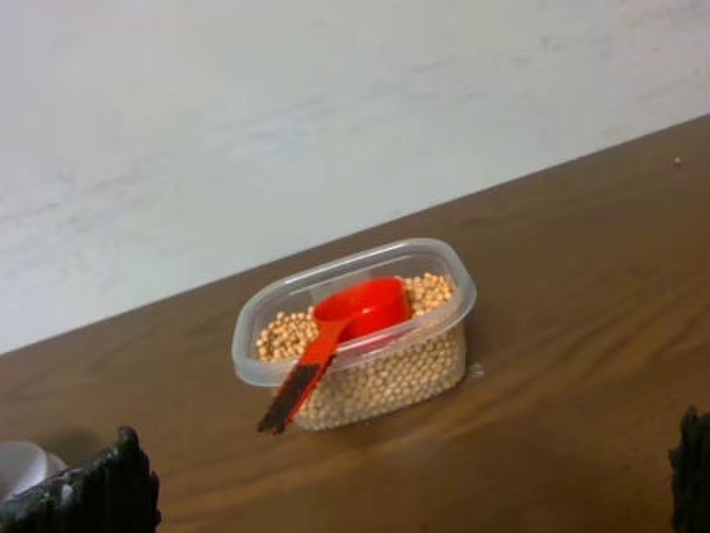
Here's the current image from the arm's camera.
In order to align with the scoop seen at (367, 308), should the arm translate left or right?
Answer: left
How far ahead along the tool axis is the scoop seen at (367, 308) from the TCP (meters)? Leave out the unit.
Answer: 0.227
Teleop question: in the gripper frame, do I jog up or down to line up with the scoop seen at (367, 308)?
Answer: down
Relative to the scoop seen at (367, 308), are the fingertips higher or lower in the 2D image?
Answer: lower
